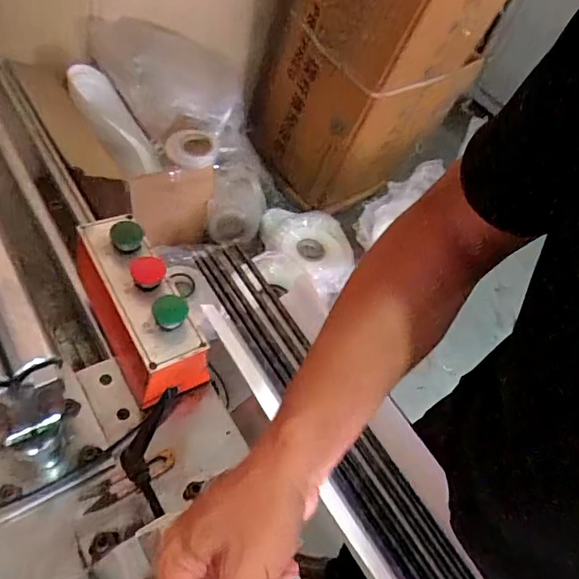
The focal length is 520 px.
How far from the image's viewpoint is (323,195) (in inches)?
82.27

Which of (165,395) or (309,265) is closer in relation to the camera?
(165,395)

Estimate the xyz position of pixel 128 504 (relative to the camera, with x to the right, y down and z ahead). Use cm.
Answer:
(-16.8, 22.5, 53.9)

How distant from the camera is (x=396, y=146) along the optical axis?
2113 millimetres

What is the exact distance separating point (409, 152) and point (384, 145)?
0.231m

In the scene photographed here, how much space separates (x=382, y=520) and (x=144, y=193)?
3.926 feet

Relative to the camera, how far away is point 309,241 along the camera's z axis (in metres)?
1.713

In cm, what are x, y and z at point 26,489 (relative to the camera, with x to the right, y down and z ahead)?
(-27.3, 20.7, 53.4)

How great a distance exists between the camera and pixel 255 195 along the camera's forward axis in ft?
6.147

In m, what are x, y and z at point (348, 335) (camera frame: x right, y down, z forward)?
(0.042, 0.033, 0.370)

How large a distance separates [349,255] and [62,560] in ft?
4.330

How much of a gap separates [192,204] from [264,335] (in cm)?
107.0

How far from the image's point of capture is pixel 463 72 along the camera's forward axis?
7.056 feet

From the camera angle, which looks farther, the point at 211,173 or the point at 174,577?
the point at 211,173

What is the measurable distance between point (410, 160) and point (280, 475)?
7.020ft

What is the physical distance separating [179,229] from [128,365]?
111.0 centimetres

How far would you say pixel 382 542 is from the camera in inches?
22.35

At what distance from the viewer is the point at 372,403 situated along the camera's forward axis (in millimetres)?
376

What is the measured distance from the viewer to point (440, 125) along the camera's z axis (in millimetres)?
2305

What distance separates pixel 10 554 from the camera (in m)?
0.507

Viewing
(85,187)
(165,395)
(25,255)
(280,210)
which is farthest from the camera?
(280,210)

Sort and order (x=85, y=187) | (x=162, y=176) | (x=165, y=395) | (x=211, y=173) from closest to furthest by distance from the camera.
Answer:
(x=165, y=395)
(x=85, y=187)
(x=162, y=176)
(x=211, y=173)

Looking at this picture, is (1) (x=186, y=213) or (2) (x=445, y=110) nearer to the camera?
(1) (x=186, y=213)
